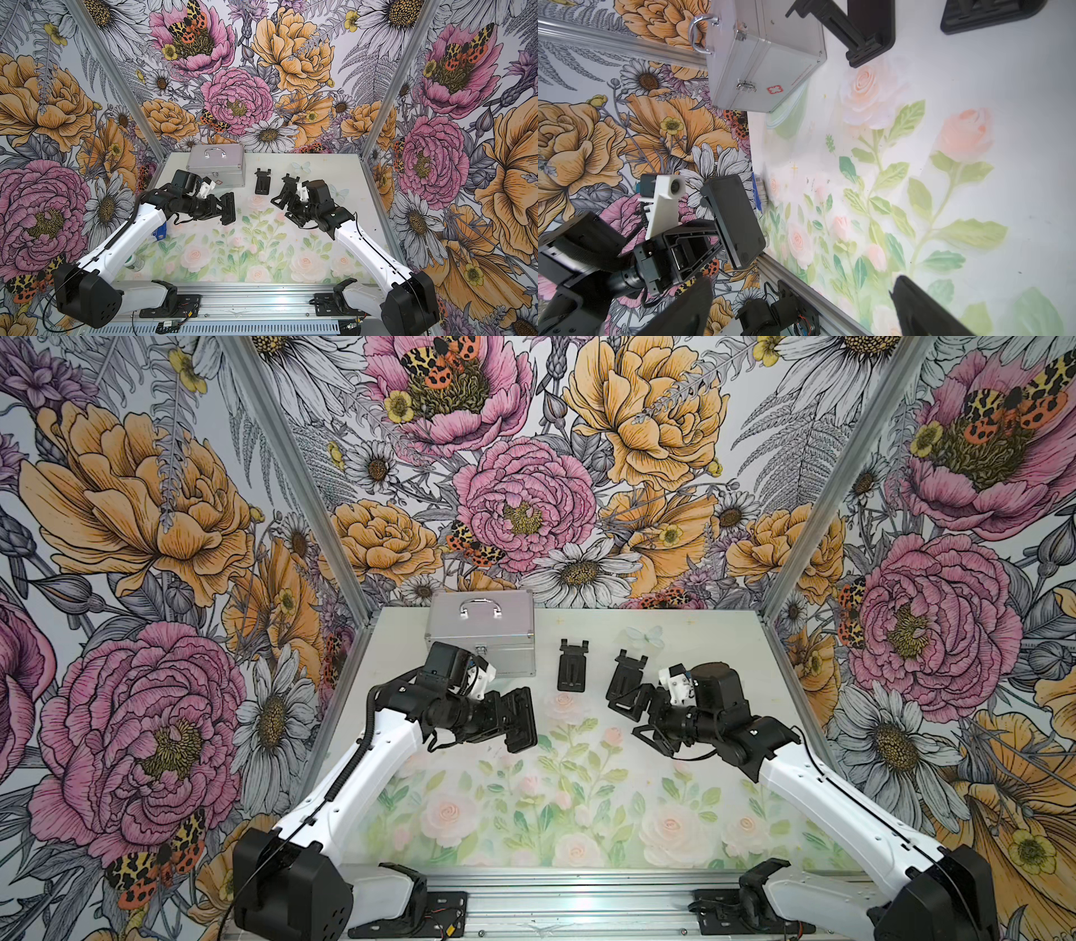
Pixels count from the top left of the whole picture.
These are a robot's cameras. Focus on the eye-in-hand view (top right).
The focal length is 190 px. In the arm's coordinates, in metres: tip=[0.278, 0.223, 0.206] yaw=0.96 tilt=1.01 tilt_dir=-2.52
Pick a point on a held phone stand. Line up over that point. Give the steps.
Held phone stand: at (735, 220)
Where the gripper would land: (956, 206)
Gap right in the image ≈ -0.166 m
Gap up in the image ≈ -0.030 m
Image right, in the arm's axes = (cos(yaw), sin(yaw)) = (cos(0.96), sin(0.96)) = (0.574, 0.819)
Image up, in the arm's axes = (-sin(yaw), cos(yaw)) = (-0.819, 0.574)
Move = gap right × image right + gap up × image up = -0.166 × (0.574, 0.819) + (-0.030) × (-0.819, 0.574) = (-0.071, -0.153) m
Target = tip + move = (0.278, 0.223) + (-0.071, -0.153) = (0.207, 0.070) m
Distance to move = √((-0.071)² + (-0.153)²) = 0.169 m
Already lined up (within 0.02 m)? 0.169 ≥ 0.02, so no
